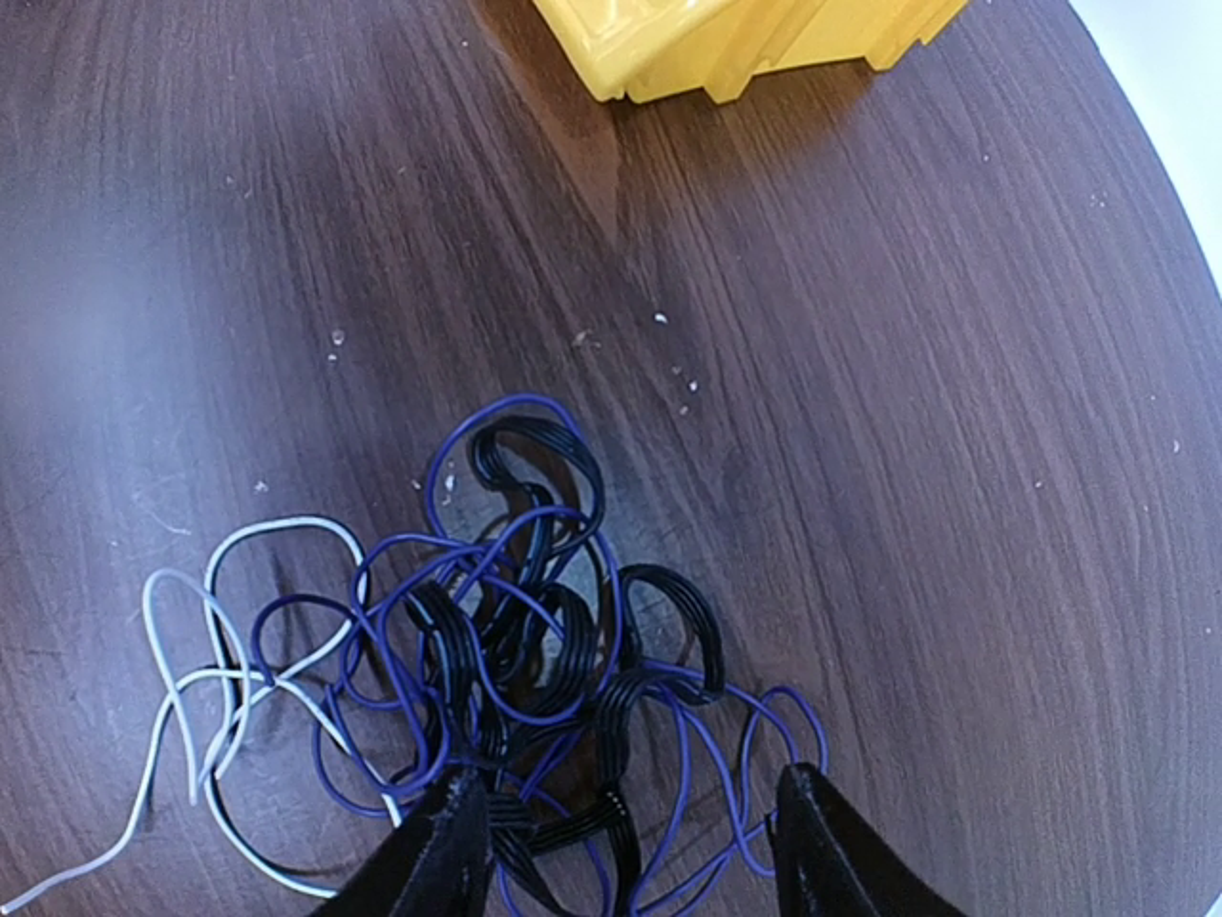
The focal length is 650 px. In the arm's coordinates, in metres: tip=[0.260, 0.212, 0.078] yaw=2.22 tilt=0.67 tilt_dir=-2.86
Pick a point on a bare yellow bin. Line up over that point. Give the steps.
Bare yellow bin: pixel (646, 48)
Going straight down, the gripper lands at: (560, 723)
Error right in the image ≈ 0.013 m
Error up in the image ≈ 0.172 m
Image right, in the arm's axes = (cos(yaw), sin(yaw)) = (cos(2.22), sin(2.22)) = (-0.605, 0.797)
Image up, in the arm's axes = (-sin(yaw), cos(yaw)) = (-0.797, -0.605)
Move = error right × image right + error up × image up = 0.013 × (-0.605, 0.797) + 0.172 × (-0.797, -0.605) = (-0.145, -0.094) m
Goal = tip + move = (0.260, 0.212) + (-0.145, -0.094) = (0.115, 0.118) m
Distance to move = √((-0.145)² + (-0.094)²) = 0.173 m
Lined up before the move (within 0.02 m)? 0.173 ≥ 0.02, so no
